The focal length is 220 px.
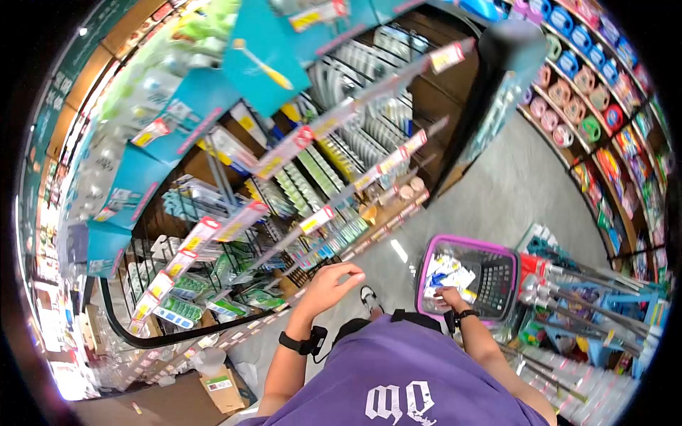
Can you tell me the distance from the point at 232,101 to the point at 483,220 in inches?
68.59

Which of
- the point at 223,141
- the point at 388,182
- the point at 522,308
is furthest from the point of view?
the point at 522,308

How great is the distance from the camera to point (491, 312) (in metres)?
1.036

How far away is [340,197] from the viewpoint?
63.4cm

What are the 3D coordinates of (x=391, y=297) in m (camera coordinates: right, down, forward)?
(0.294, 0.524, 1.449)

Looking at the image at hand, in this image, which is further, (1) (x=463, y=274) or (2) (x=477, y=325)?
(1) (x=463, y=274)

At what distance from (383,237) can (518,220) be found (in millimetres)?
1218

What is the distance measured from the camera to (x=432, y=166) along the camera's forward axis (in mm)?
1011

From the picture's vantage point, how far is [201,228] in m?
0.302

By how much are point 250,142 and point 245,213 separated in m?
0.364

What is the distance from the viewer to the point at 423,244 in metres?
1.485

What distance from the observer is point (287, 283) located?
119.6 centimetres

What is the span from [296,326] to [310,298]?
0.224 ft

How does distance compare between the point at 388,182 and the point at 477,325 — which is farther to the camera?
the point at 388,182

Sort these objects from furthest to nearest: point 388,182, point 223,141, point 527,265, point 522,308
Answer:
point 522,308 > point 527,265 > point 388,182 > point 223,141

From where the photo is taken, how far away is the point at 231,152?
0.496 meters

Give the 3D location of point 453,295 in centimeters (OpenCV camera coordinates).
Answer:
(34.8, 24.2, 64.3)

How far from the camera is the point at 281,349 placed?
37.7 cm

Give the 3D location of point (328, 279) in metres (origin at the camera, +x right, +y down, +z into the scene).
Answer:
(-0.038, 0.108, 0.409)

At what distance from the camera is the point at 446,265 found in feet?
4.550

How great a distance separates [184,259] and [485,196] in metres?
1.894

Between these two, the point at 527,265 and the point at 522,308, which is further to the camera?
the point at 522,308

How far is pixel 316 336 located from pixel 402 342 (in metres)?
0.192
